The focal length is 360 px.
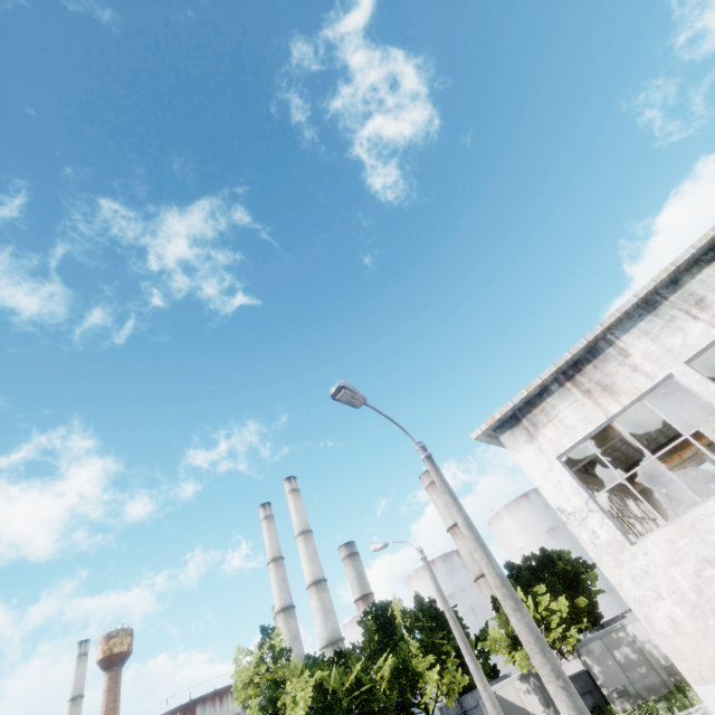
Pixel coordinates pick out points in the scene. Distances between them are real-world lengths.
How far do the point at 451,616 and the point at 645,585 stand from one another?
7.26 meters

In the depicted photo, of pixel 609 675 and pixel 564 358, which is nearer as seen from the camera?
pixel 564 358

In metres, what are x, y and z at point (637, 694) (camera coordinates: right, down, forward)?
(16.56, 19.93, 21.16)

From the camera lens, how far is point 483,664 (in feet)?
115

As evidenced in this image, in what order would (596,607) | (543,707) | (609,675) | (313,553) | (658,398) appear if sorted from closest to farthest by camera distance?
(658,398), (609,675), (543,707), (596,607), (313,553)

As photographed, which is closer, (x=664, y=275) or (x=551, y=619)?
(x=664, y=275)

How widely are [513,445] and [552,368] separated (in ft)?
9.11

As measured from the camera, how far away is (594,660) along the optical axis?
22.9 m

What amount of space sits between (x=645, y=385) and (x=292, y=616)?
5023 cm

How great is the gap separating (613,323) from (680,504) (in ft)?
87.6

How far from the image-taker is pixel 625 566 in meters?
8.91

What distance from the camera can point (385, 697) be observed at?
61.1 feet

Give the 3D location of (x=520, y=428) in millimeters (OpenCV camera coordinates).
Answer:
(5328, 2325, 11719)

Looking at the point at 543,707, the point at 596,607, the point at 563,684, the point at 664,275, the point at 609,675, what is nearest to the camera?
the point at 563,684

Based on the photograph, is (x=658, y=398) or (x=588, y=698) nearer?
(x=658, y=398)

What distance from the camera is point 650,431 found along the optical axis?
20.3m

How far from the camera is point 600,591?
1169 inches

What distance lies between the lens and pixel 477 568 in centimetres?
7519

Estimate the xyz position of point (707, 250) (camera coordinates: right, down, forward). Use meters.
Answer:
(9.47, -2.88, 9.66)

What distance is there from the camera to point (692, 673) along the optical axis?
302 inches

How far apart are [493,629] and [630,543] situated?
22.7 m

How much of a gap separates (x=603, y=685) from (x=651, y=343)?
82.8 ft

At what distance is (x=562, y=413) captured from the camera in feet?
36.0
